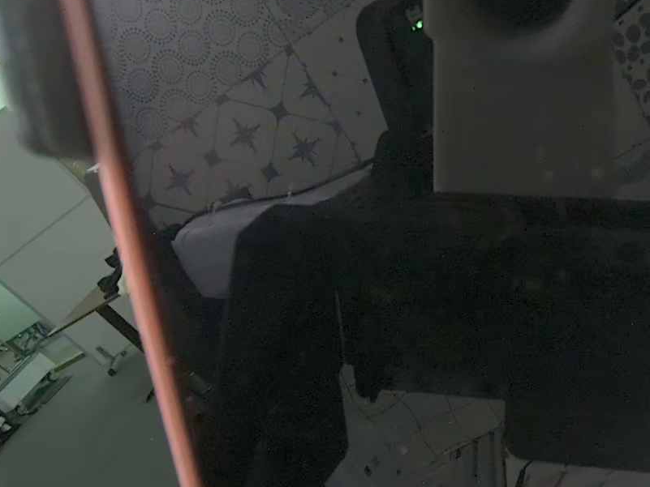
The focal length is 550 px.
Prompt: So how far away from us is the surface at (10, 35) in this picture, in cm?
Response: 6.5 centimeters.

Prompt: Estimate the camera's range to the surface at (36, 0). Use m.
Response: The camera is 0.067 meters from the surface at (36, 0).

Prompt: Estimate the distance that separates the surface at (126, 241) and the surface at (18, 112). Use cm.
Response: approx 2.1 centimeters

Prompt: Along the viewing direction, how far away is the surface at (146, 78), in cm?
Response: It's about 7.7 centimeters away.

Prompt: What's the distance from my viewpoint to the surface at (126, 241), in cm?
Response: The camera is 8.4 centimeters from the surface at (126, 241).

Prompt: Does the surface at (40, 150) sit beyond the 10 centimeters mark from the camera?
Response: Nope.

